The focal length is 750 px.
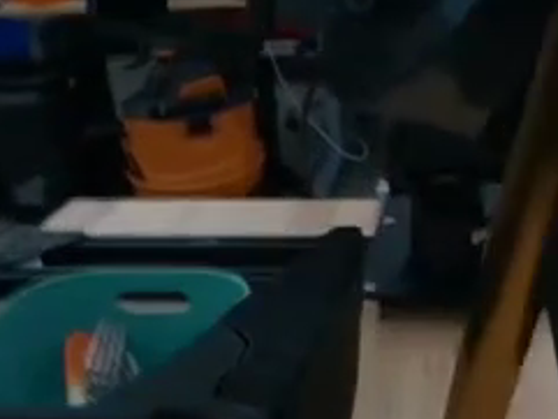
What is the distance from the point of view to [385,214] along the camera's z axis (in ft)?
2.084

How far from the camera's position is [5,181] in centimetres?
300.1

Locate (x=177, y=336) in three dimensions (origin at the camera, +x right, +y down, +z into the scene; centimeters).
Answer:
(-6.0, 7.7, 48.6)

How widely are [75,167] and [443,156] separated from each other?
2.614 m

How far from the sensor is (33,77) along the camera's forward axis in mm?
2934

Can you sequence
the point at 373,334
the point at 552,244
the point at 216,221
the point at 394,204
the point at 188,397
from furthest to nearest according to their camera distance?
1. the point at 216,221
2. the point at 394,204
3. the point at 373,334
4. the point at 552,244
5. the point at 188,397

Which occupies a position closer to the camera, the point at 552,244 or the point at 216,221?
the point at 552,244

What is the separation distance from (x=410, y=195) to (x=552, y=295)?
17.28 inches

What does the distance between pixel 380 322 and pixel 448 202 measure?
0.098m

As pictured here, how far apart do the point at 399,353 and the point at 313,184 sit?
7.890 ft

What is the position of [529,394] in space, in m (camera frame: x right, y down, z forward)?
(0.151, 0.112, 0.446)

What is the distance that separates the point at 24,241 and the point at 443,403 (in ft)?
1.341

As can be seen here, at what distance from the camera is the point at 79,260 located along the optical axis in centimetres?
67.7

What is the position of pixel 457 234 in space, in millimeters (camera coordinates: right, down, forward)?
(129, 19, 532)

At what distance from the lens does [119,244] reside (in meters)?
0.684

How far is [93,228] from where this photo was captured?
737 millimetres

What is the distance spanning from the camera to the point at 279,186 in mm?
2838

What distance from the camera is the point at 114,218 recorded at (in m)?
0.761

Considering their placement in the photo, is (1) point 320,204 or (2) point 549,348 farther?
(1) point 320,204

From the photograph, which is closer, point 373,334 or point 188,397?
point 188,397

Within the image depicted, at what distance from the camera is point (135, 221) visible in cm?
74.9

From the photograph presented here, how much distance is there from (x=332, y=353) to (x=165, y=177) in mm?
2549

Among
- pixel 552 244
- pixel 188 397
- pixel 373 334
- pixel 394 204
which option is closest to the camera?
pixel 188 397
